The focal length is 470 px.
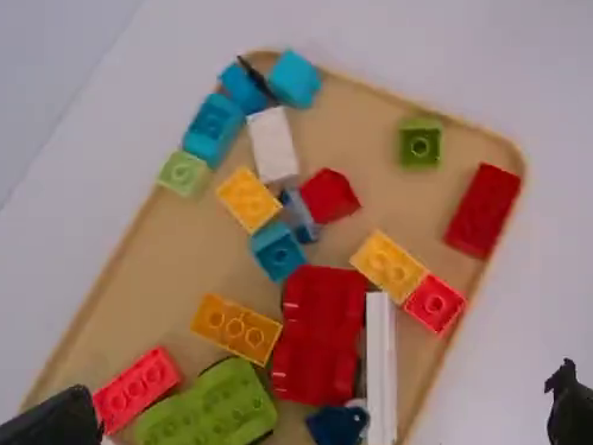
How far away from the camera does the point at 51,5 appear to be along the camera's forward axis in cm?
40.9

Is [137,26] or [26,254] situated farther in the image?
[137,26]

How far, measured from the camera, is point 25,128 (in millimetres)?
433

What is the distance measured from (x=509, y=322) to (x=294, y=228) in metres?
0.172

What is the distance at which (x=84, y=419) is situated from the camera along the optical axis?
91mm

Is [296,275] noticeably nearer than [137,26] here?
Yes

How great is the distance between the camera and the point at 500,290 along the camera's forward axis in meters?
0.329

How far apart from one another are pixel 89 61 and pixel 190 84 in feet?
0.352

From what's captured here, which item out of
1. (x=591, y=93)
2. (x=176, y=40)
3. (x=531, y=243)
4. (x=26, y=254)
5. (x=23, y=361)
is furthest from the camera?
(x=176, y=40)

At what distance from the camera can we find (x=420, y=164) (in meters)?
0.360

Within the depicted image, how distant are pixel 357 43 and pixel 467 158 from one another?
0.148 m

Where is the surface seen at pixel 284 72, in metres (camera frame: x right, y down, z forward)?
(-0.009, -0.122, 0.384)

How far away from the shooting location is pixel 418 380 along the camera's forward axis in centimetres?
31.9

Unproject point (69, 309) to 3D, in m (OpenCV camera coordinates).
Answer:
(-0.190, 0.073, 0.395)

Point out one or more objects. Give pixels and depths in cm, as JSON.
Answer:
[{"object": "tan tray", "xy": [197, 266], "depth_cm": 37.8}, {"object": "long red block", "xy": [483, 208], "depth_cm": 32.6}, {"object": "small red brick", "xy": [434, 303], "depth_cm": 31.4}]

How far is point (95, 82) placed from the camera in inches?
18.33

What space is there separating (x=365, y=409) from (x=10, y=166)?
37.8cm

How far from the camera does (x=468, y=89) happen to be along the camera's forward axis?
1.258ft
